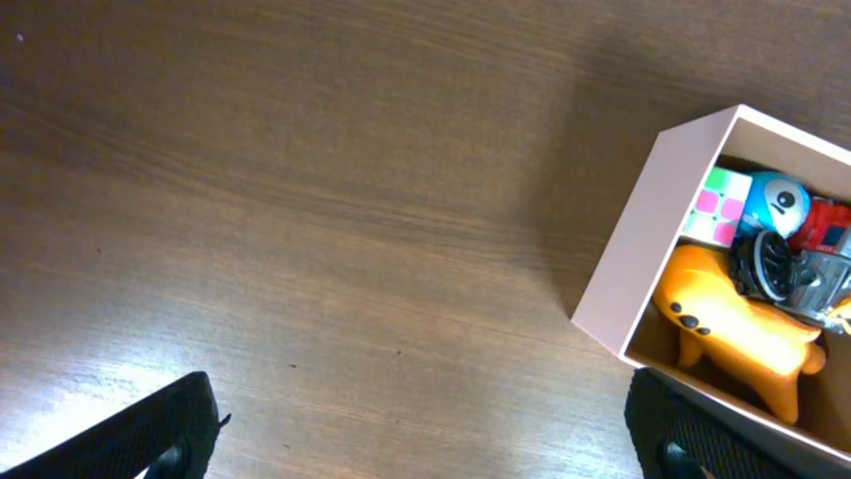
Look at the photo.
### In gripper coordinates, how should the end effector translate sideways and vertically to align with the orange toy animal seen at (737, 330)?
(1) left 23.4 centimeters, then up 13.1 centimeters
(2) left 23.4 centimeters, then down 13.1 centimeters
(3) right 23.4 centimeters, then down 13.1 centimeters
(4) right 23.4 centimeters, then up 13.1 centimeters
3

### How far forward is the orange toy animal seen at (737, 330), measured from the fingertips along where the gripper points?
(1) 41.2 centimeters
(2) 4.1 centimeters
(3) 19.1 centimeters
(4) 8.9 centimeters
3

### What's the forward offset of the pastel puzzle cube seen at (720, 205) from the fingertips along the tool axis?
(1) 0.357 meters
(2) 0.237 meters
2

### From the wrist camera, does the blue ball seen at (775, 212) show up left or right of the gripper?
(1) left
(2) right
2

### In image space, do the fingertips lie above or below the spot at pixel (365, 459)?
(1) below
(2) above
2

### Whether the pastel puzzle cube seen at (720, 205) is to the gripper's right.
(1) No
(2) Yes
2

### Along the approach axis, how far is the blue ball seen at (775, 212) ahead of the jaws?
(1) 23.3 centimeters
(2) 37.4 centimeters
1

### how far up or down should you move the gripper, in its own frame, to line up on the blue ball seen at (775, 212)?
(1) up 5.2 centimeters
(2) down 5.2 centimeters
2

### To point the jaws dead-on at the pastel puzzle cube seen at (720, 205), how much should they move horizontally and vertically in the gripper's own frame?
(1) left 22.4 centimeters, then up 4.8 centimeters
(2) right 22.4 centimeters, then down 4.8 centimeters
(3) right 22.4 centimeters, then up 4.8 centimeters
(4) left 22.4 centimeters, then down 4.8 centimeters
2

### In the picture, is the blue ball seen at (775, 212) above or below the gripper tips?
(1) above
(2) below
1

